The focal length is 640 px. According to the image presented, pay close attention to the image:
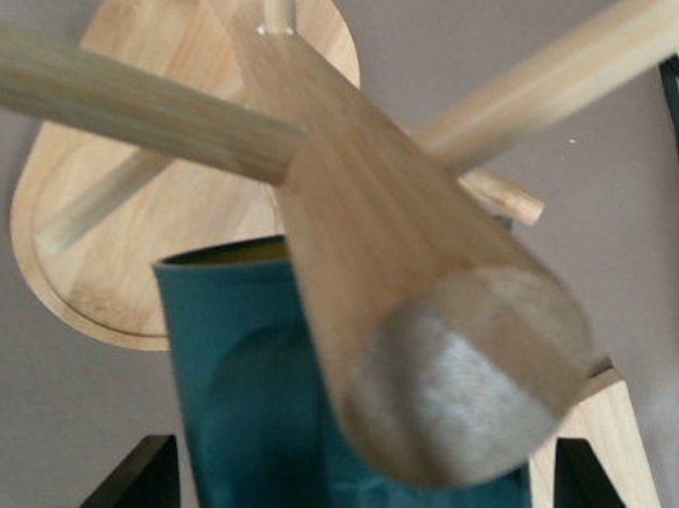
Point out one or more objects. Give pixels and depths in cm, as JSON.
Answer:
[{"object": "cup", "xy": [272, 492], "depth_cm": 9.7}]

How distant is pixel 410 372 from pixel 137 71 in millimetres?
54

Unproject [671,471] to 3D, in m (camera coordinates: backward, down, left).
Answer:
(-0.521, 0.186, -0.283)

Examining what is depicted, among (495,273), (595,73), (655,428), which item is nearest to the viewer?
(495,273)

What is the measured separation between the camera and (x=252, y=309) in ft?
0.338

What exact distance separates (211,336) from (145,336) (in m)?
0.272

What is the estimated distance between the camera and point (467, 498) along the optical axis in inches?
3.78

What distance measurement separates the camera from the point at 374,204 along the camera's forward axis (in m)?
0.068

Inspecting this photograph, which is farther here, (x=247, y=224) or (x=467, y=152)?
(x=247, y=224)

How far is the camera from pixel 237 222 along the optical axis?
0.345m

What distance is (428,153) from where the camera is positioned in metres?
0.083

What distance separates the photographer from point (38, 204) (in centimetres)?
32.2

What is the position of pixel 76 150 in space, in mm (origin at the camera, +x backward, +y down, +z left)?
(-314, -49, 124)

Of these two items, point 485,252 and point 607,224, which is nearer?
point 485,252

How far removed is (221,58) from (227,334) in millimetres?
229

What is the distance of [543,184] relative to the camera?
0.382 metres

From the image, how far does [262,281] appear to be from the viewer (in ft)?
0.332

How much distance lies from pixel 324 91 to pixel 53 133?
0.762 feet
